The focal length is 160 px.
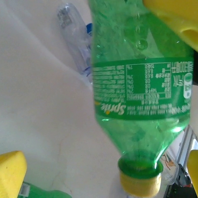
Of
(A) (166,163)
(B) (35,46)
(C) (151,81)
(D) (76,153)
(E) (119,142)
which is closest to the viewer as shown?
(C) (151,81)

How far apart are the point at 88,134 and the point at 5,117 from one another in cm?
14.8

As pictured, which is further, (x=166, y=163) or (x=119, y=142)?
(x=166, y=163)

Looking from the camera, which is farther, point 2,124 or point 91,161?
point 91,161

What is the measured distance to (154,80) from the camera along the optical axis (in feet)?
0.257

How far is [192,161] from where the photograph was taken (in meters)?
0.087

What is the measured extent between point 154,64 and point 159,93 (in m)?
0.014

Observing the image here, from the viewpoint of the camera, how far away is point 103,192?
292 mm

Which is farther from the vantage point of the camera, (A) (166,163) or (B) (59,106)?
(A) (166,163)

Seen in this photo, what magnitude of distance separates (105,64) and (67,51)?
30.2 centimetres

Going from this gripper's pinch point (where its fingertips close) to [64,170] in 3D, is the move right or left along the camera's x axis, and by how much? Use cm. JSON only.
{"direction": "left", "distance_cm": 6.1}

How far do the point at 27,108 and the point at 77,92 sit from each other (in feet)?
0.355

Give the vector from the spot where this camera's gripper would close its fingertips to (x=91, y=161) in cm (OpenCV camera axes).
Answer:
(-1.7, 8.2, 20.8)

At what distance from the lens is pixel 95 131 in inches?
13.13

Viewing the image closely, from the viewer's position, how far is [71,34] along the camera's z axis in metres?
0.350

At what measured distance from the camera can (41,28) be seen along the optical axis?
0.343m

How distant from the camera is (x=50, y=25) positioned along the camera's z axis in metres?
0.362

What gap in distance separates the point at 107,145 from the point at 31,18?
1.010ft

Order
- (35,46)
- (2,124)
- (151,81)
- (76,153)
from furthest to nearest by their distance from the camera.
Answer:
(35,46) → (76,153) → (2,124) → (151,81)

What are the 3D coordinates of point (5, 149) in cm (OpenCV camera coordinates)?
(-12.9, 7.0, 22.6)

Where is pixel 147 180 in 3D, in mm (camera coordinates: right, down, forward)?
(29, 50, 98)

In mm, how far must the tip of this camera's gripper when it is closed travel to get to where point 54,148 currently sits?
196

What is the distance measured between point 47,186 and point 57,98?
146 millimetres

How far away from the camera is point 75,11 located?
1.164 feet

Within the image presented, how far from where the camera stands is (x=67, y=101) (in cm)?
31.7

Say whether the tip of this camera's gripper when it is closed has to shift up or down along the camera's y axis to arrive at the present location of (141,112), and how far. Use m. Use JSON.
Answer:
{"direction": "up", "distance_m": 0.028}

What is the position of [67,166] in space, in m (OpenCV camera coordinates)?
(-0.052, 0.112, 0.271)
